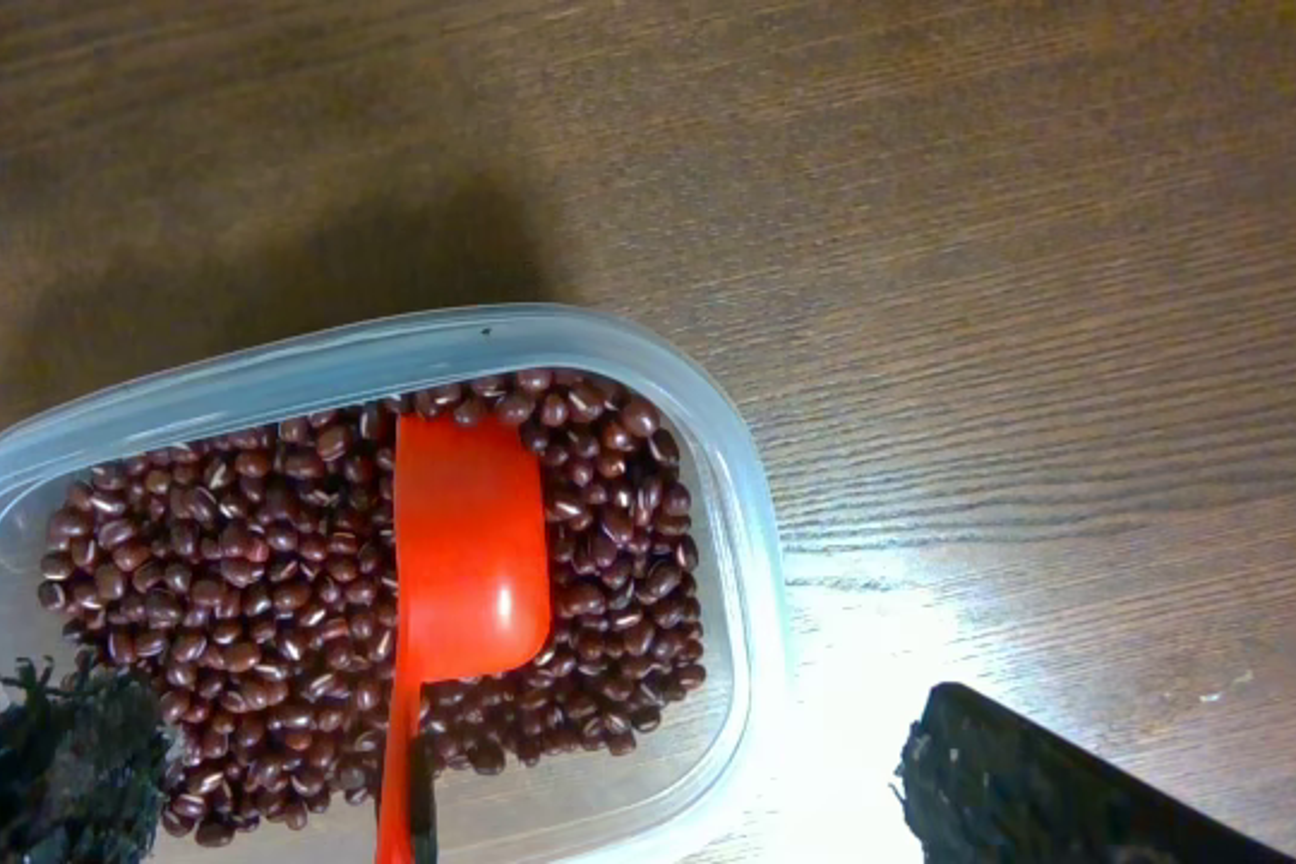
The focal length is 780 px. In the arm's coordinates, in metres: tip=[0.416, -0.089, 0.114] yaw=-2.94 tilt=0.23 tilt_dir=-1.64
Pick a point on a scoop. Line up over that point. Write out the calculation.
Scoop: pixel (471, 560)
Spot straight below the gripper: (530, 551)
Offset right in the picture ~ -0.011 m
Offset up in the picture ~ -0.001 m
Picture right, in the arm's axes = (cos(yaw), sin(yaw)) = (cos(-2.94), sin(-2.94)) = (-0.980, -0.200)
Picture up, in the arm's axes = (-sin(yaw), cos(yaw)) = (0.200, -0.980)
Move = offset right * picture right + offset up * picture up = -0.011 * (-0.980, -0.200) + (-0.001) * (0.200, -0.980) = (0.011, 0.003) m
New position = tip + move = (0.416, -0.089) + (0.011, 0.003) = (0.427, -0.086) m
Distance to move = sqrt(0.011**2 + 0.003**2) = 0.011 m
Lined up already (within 0.02 m)? 0.011 < 0.02, so yes
